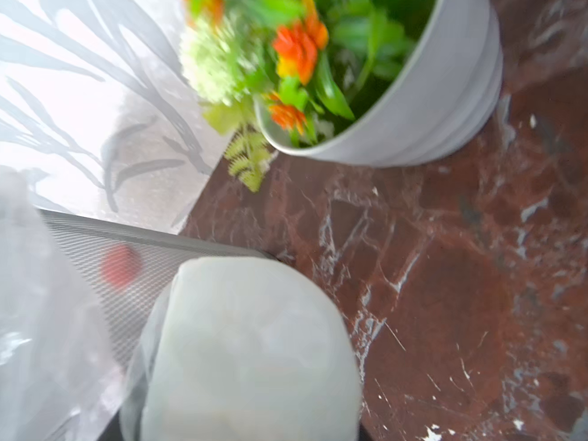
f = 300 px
the surface at (x=452, y=306) vs the surface at (x=457, y=22) closest: surface at (x=457, y=22)
estimated depth of the surface at (x=42, y=355) (inches): 4.6
closer: the surface at (x=319, y=119) or the surface at (x=474, y=405): surface at (x=319, y=119)
the surface at (x=63, y=368) z-depth (inches): 4.7
direct distance the surface at (x=452, y=306)–the surface at (x=42, y=355) (inches): 9.4
camera range to the surface at (x=107, y=189) (inches): 18.9
true distance the surface at (x=107, y=189) to the surface at (x=474, y=405) (inches): 21.1
